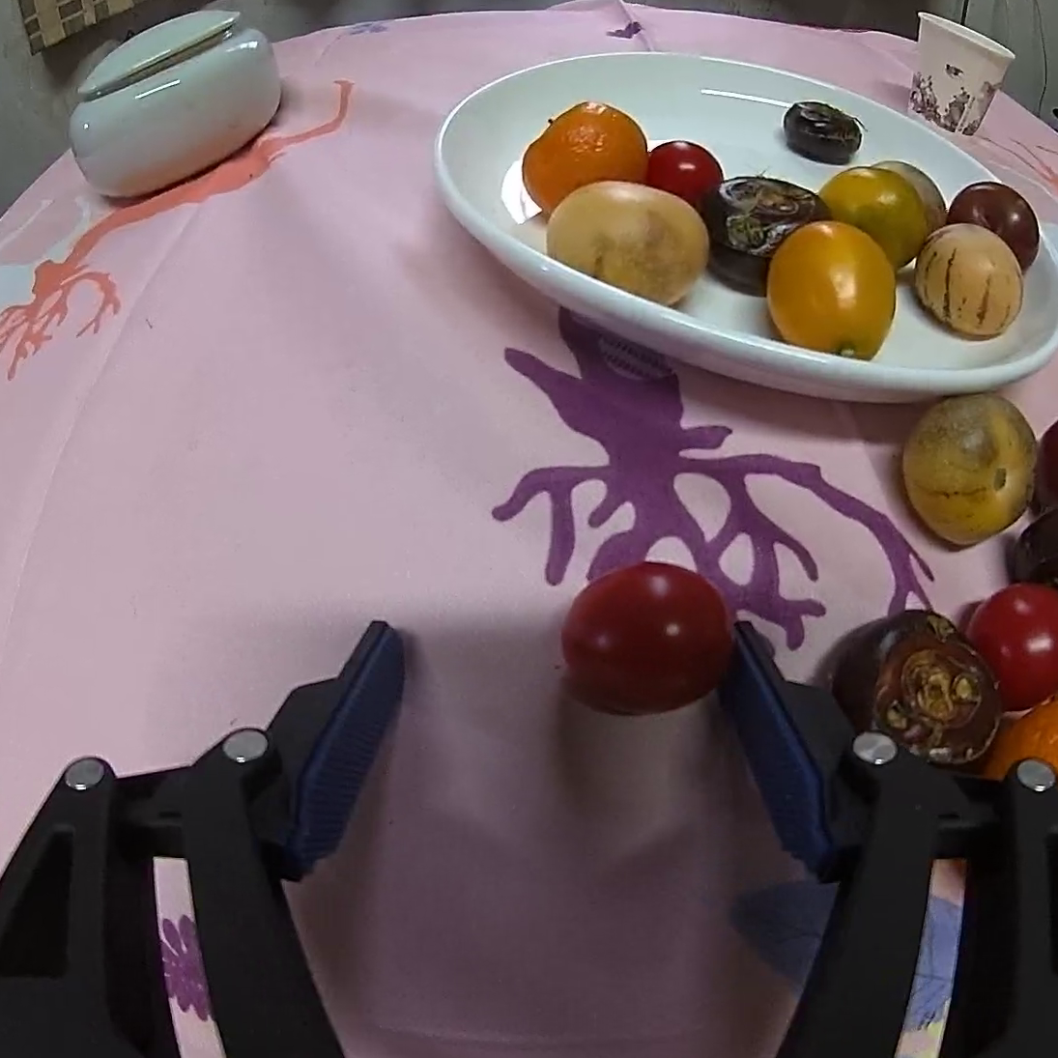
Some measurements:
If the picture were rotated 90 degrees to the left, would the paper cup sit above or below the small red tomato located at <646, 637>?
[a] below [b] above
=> [b]
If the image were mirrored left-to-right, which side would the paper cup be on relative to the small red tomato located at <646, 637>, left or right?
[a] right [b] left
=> [b]
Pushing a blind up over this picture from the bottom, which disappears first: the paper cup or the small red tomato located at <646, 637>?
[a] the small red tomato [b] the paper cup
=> [a]
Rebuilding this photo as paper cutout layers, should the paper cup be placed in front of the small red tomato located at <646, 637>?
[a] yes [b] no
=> [b]
